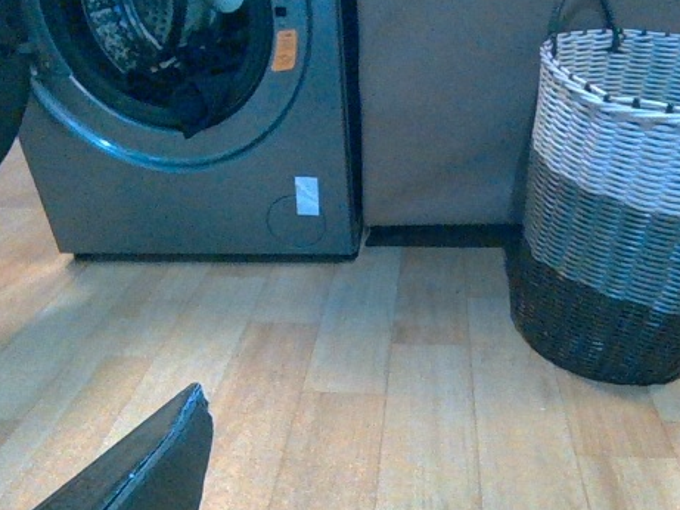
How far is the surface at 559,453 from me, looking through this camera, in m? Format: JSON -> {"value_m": 0.739}
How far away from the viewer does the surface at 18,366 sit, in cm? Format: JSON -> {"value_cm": 97.6}
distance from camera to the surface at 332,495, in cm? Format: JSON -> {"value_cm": 71.0}
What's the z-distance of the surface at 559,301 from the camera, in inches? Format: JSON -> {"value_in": 32.7}
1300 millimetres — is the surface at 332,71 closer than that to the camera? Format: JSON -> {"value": true}
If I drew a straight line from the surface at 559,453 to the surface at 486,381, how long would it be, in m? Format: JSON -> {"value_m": 0.165}
